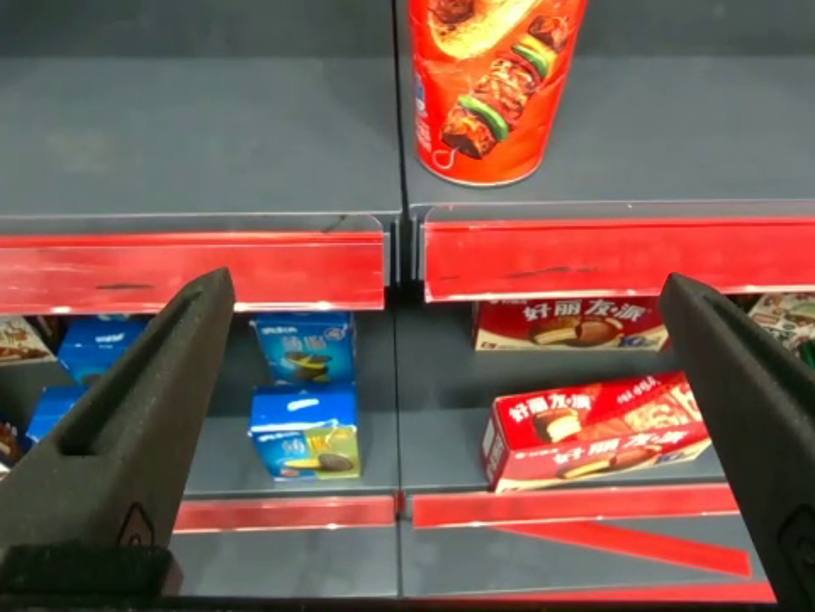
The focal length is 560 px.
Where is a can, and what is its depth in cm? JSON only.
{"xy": [491, 53], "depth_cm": 21.9}
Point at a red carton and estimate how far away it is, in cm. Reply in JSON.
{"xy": [571, 434], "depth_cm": 51.1}
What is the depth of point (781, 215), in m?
0.267
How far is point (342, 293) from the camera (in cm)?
27.1
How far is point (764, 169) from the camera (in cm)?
27.8
